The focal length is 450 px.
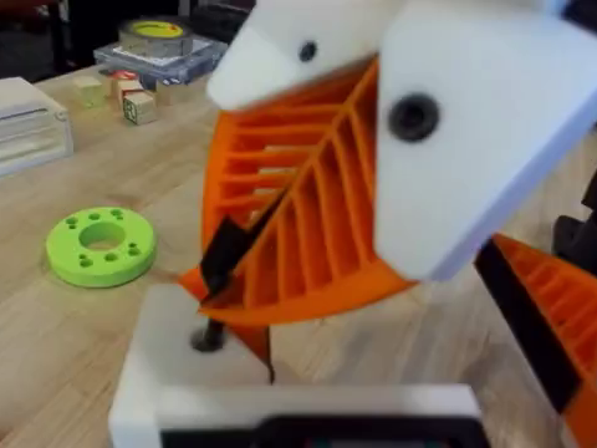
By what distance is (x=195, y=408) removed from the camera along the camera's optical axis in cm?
8.9

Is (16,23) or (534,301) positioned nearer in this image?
(534,301)

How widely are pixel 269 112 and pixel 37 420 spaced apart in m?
0.247

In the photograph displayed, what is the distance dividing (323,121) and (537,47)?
6.2 centimetres

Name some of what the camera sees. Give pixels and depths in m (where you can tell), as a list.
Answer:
- screw (208, 337): 0.136 m
- green ring disc (101, 244)
- tape roll (154, 36): 0.674 m

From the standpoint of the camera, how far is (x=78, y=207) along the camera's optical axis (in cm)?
43.0

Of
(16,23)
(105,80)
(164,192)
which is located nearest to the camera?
(164,192)

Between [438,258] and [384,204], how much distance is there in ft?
0.060

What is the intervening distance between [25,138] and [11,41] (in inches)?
125.78

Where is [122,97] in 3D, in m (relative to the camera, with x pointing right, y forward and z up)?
(-0.233, 0.587, 0.167)

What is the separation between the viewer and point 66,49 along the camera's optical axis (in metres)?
2.543

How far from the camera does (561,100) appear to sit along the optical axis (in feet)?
0.321

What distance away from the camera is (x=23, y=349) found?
0.302 m

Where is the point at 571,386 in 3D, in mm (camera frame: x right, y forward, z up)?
(103, 178, -61)

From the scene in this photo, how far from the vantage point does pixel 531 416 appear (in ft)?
1.106

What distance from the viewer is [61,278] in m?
0.353

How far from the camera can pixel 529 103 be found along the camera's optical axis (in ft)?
0.328

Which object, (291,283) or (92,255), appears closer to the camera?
(291,283)
